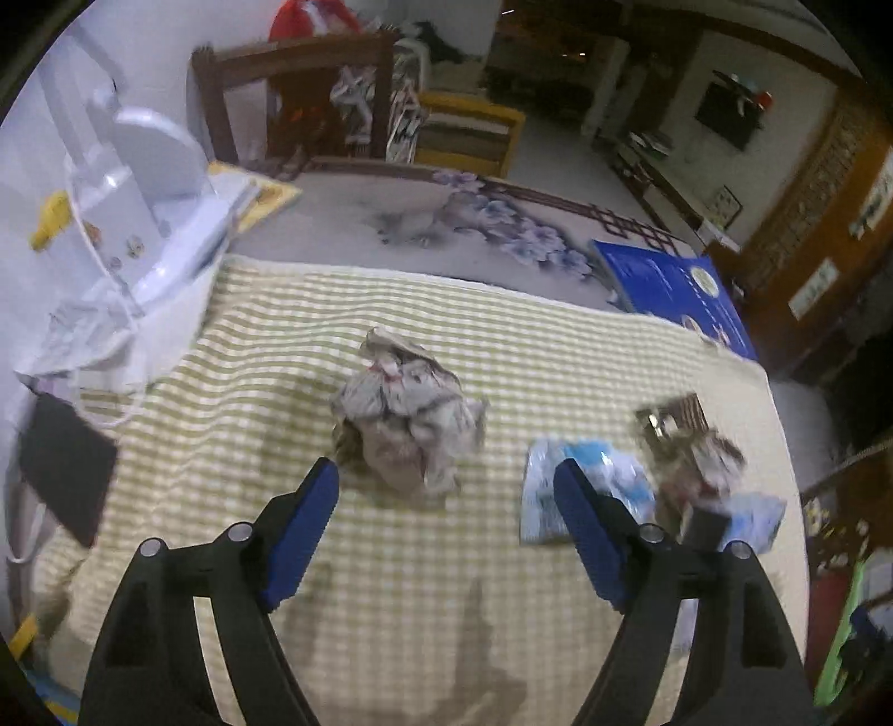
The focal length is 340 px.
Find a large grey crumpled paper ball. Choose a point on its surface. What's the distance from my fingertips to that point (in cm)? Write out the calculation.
Where the fingertips would meet: at (446, 465), depth ≈ 13.1 cm
Large grey crumpled paper ball: at (408, 414), depth ≈ 15.9 cm
Forward = object depth - fingertip depth = 15.9 - 13.1 = 2.8 cm
Right of the fingertips ≈ -1.8 cm
Down from the fingertips ≈ -1.7 cm
Straight-line distance = √(forward² + right² + down²) = √(2.8² + (-1.8)² + (-1.7)²) = 3.7 cm
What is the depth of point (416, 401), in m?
0.162
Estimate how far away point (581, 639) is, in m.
0.155
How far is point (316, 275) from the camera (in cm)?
26.5
